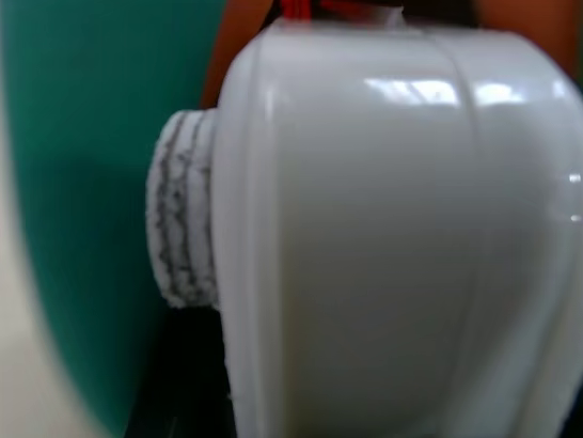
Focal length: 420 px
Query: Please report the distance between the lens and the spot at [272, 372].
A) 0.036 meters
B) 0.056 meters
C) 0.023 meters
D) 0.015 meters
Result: B)
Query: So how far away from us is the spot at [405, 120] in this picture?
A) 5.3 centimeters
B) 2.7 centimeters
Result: A)
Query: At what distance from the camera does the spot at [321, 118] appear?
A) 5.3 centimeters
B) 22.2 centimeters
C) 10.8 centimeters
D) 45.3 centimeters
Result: A)
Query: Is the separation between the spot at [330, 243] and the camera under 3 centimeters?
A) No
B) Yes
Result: A)
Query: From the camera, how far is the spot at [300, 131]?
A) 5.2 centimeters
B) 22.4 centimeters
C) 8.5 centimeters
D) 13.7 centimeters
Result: A)
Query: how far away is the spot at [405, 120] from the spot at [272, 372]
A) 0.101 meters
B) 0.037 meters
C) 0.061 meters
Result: B)
